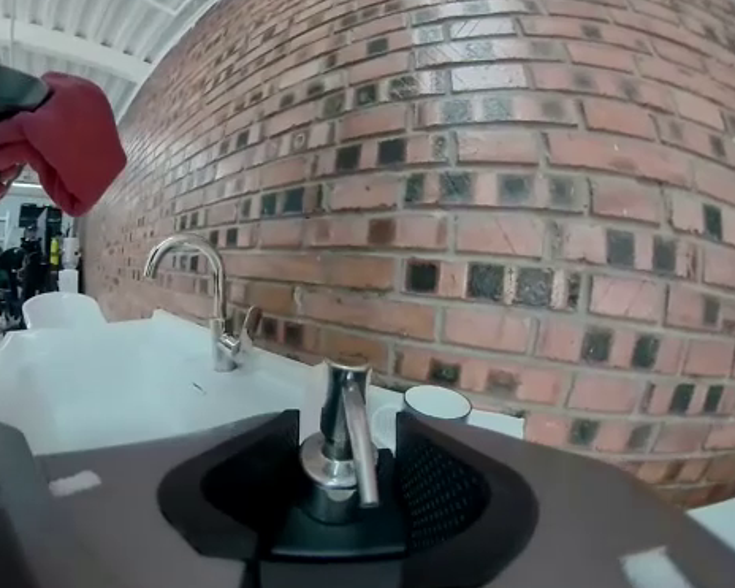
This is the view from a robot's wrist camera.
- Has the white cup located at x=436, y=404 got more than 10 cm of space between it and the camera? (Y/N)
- Y
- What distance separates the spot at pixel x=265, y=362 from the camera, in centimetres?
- 44.2 cm
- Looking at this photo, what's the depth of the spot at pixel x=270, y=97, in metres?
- 0.446 m
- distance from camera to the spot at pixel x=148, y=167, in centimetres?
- 78.9 cm
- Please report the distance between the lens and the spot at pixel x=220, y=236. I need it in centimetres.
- 51.9 cm
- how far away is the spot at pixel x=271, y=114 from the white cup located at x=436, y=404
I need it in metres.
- 0.635 m
